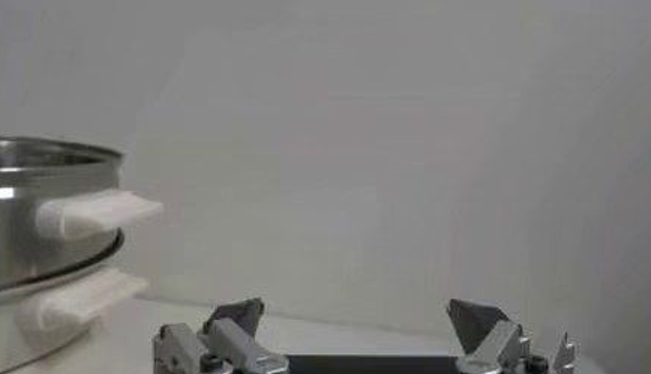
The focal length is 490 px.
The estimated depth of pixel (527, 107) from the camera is 60 cm.
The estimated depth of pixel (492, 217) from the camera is 62 cm.
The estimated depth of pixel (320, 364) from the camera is 16 cm.
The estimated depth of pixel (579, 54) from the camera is 59 cm.
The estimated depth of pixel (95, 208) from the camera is 32 cm.
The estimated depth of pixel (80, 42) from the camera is 66 cm.
